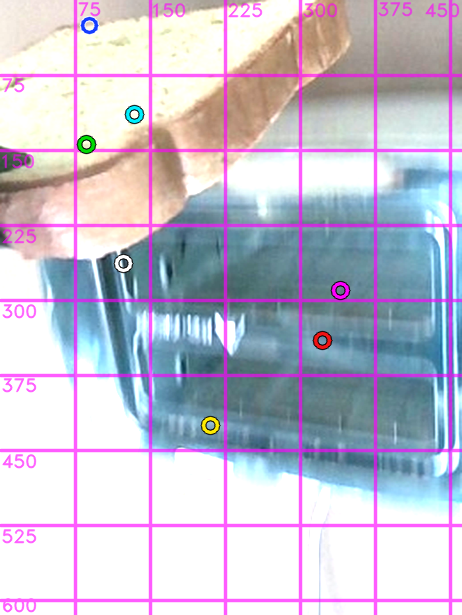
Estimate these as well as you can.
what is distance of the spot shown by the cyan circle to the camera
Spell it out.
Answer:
Fifteen centimetres
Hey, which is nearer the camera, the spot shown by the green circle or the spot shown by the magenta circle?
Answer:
The spot shown by the green circle
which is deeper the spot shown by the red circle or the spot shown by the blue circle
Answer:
The spot shown by the red circle
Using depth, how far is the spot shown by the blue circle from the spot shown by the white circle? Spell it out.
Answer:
Eleven centimetres
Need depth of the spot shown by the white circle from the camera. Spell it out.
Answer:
Thirty-two centimetres
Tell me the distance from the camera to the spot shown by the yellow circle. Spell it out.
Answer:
Thirty-four centimetres
